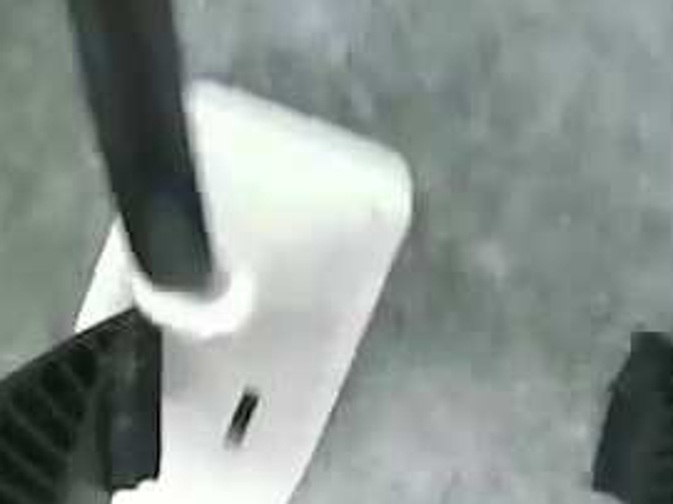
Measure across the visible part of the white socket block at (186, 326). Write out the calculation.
Real size ≈ 3.5 cm
Endpoints: (91, 287), (340, 391)
Size in pixels = √((340 - 91)² + (391 - 287)²) = 270 px
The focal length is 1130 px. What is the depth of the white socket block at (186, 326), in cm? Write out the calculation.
Distance = focal length × real size / size in pixels = 1130 × 3.5 / 270 = 14.6 cm
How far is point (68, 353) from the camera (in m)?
0.109
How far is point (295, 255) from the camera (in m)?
0.140
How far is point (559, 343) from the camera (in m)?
0.147
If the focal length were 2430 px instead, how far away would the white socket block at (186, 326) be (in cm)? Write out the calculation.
Distance = focal length × real size / size in pixels = 2430 × 3.5 / 270 = 31.5 cm
